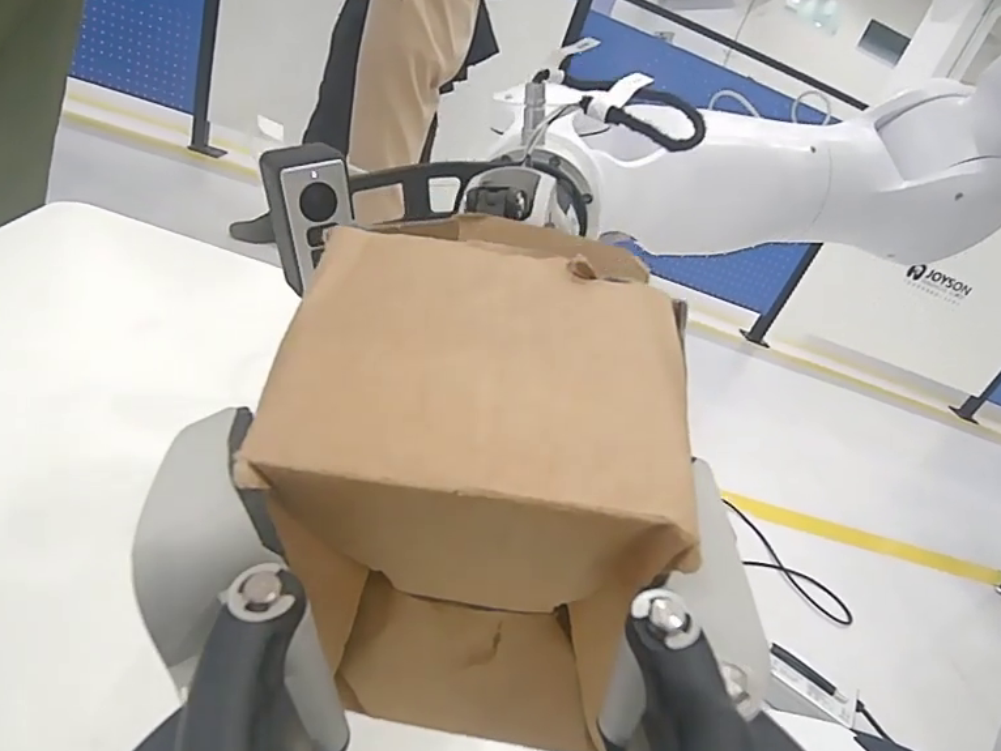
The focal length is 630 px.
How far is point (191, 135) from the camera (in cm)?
277.9
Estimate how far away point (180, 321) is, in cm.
48.0
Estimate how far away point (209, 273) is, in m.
0.557
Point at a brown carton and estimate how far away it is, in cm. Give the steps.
Position in the image: (464, 447)
Endpoints: (251, 431), (697, 518)
Apparent span = sqrt((697 - 251)^2 + (518 - 431)^2) = 454 px
Physical span ≈ 7.6 cm
Distance from the camera = focal length * physical span / apparent span = 630 * 7.6 / 454 = 10.5 cm
